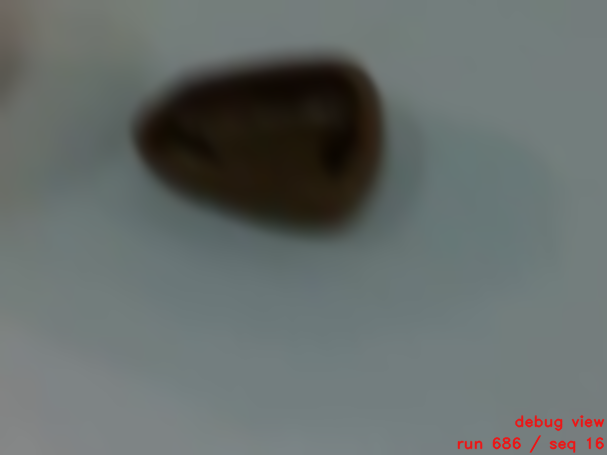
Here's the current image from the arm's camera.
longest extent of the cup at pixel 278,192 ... 9.4cm
